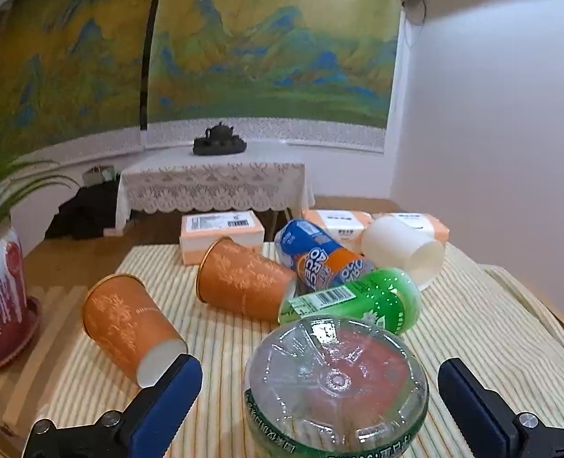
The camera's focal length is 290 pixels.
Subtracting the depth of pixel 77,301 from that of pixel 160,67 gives 42.8 inches.
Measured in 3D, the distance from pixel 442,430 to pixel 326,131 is 67.5 inches.
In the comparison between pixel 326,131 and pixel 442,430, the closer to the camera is pixel 442,430.
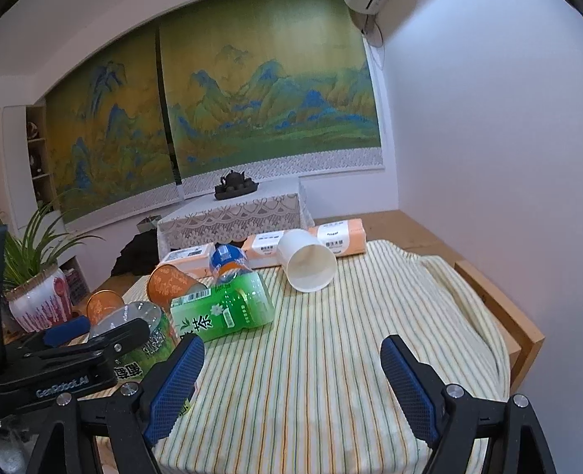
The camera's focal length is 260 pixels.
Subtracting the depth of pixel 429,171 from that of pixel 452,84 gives -17.4 inches.
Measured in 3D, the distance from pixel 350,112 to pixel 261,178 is 30.9 inches.
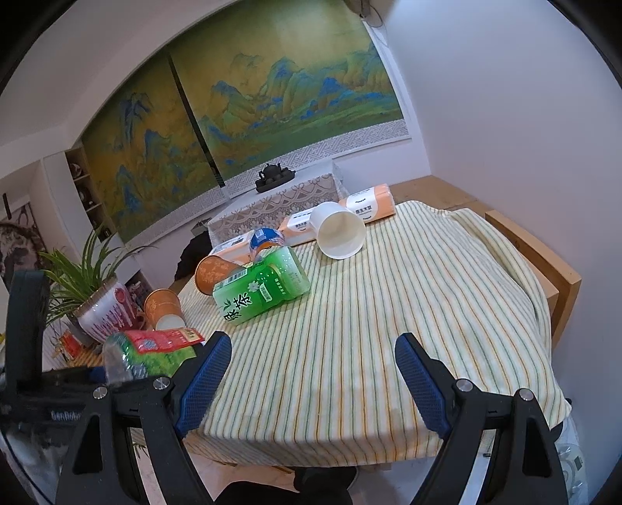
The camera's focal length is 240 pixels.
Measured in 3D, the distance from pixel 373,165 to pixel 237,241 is 57.9 inches.
